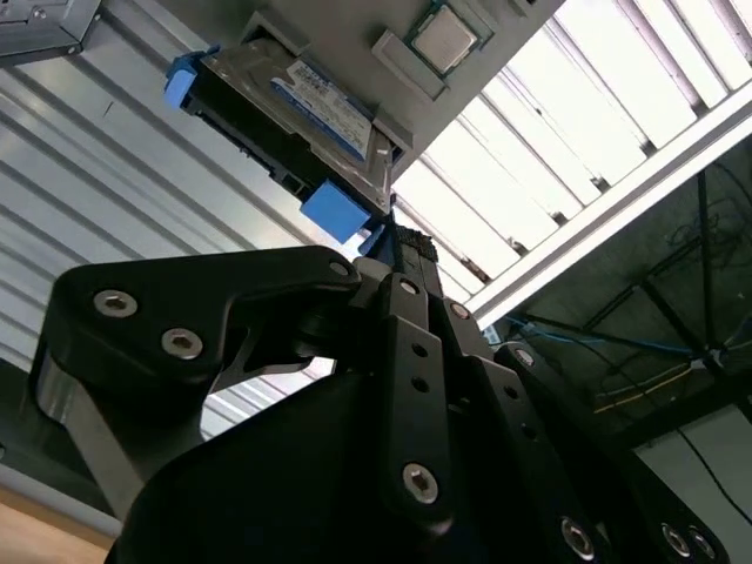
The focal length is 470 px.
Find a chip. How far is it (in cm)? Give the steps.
Pixel: (444, 42)
Opposite edges: (425, 58), (462, 21)
Span in pixels = √((462 - 425)² + (58 - 21)²) = 52 px
Physical span ≈ 3.2 cm
Depth = focal length · physical span / span in pixels = 470 · 3.2 / 52 = 28.9 cm
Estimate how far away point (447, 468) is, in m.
0.068
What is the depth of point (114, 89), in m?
0.341
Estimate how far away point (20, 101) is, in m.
0.349
